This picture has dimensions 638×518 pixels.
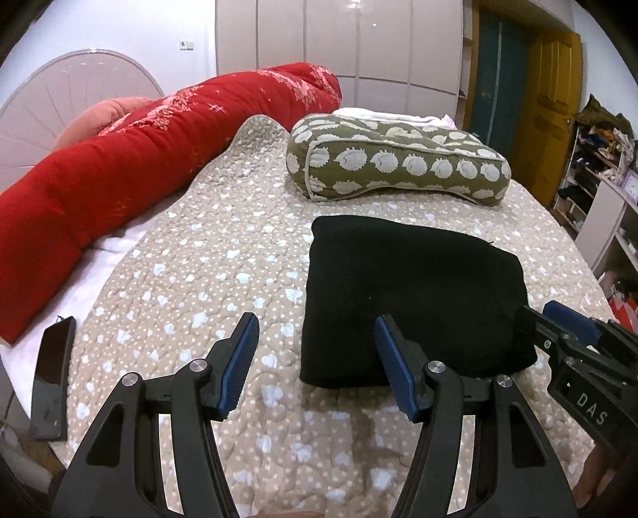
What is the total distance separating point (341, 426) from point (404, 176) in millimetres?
339

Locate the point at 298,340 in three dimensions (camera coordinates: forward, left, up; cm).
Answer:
(19.4, 1.4, -6.5)

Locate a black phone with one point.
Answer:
[52, 379]

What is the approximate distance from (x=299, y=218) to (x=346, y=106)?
73.98 inches

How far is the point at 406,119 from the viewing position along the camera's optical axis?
970 mm

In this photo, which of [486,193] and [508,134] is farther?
[508,134]

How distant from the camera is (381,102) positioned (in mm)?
1649

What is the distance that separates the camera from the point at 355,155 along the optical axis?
31.9 centimetres

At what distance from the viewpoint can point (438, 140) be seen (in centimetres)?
40.3

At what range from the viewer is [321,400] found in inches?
6.25

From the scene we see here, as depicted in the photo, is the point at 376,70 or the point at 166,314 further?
the point at 376,70

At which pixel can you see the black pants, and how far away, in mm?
(410, 295), 175 mm

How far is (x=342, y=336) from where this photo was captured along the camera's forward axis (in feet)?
0.471

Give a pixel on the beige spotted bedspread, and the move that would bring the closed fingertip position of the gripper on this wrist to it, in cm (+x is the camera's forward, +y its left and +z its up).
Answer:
[191,287], offset (10.7, 13.1, 0.7)

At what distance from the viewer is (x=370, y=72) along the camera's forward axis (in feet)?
4.898

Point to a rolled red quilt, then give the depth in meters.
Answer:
(119,167), 0.267 meters

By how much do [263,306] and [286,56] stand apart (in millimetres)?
2167

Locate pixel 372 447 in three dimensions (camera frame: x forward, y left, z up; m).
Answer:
(0.129, -0.039, -0.127)

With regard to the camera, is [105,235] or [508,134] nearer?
[105,235]

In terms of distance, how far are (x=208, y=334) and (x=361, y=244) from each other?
0.155 metres

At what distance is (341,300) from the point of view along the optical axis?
0.162 m
